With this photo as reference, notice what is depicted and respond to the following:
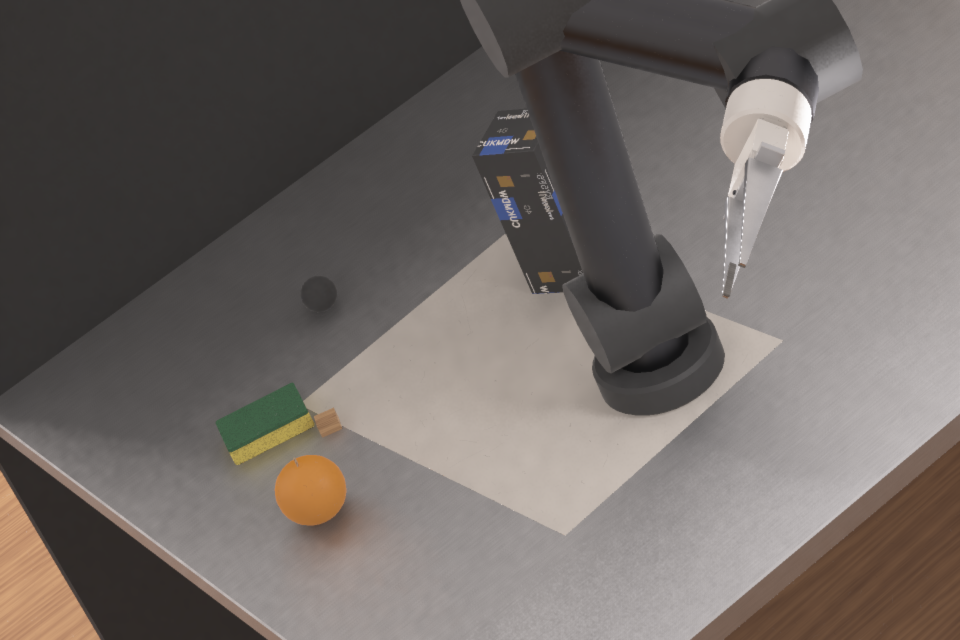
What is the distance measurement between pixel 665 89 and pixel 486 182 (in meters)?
0.39

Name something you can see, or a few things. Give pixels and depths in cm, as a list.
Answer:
- sponge (264, 423): 301.5 cm
- ball (318, 293): 316.0 cm

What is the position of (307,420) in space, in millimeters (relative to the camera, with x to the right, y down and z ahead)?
(-177, 103, 3015)

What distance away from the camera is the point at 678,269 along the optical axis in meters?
2.79

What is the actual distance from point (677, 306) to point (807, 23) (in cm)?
41.5

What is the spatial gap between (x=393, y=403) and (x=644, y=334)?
1.091 feet

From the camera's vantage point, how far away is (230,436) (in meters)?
3.02

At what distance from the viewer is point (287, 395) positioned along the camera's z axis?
3.04 meters

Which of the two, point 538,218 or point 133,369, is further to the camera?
point 133,369

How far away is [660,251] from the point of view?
9.181 ft

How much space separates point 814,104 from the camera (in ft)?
8.05

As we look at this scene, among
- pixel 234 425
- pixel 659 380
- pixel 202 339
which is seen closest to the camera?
pixel 659 380

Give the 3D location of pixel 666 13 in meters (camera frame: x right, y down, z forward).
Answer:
(0.157, -0.258, 2.470)

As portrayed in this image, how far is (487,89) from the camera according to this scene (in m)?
3.44

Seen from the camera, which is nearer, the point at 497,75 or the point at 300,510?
the point at 300,510

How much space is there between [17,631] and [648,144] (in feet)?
4.36

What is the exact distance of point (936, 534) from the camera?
3548 millimetres

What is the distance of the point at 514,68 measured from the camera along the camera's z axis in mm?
2488
